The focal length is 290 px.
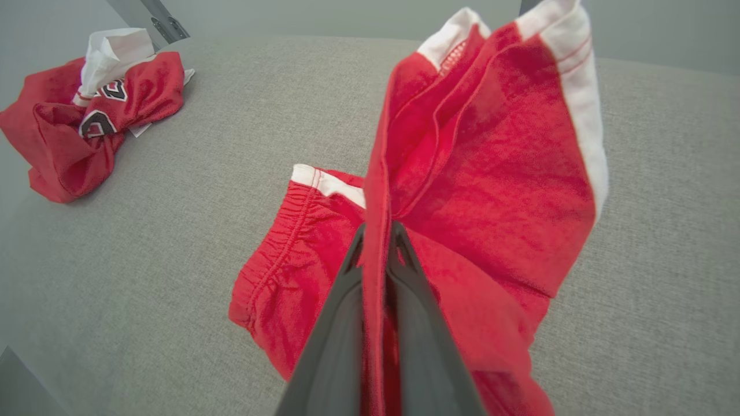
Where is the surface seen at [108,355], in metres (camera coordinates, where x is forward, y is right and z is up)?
(0.235, -0.226, -0.127)

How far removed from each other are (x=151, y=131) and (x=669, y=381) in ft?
1.691

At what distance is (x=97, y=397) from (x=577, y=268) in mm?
386

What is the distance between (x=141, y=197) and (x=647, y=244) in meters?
0.438

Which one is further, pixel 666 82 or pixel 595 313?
pixel 666 82

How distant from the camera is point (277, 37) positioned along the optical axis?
39.6cm

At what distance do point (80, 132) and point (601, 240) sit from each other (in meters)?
0.500

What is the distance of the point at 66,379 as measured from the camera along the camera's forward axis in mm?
242

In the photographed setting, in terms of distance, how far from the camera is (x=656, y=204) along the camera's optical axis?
0.620 feet

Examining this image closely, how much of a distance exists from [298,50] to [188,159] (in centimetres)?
19.6

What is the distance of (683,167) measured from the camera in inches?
7.80

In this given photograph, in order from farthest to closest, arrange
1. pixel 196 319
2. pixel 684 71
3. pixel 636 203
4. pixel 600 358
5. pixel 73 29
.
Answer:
pixel 73 29 > pixel 684 71 > pixel 196 319 > pixel 636 203 > pixel 600 358

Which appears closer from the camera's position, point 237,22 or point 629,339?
point 629,339

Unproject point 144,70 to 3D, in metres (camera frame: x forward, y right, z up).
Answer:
(0.331, -0.271, 0.166)

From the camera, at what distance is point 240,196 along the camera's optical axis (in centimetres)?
26.4

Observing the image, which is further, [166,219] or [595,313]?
[166,219]

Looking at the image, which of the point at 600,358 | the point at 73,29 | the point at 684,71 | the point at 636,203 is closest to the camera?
the point at 600,358

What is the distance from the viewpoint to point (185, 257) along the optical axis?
0.817ft

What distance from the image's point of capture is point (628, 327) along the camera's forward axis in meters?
0.161

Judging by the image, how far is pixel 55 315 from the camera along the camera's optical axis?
0.268 m

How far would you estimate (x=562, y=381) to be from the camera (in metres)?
0.157

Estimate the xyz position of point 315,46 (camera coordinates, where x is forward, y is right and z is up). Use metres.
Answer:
(0.366, -0.070, 0.210)

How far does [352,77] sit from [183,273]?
256 mm
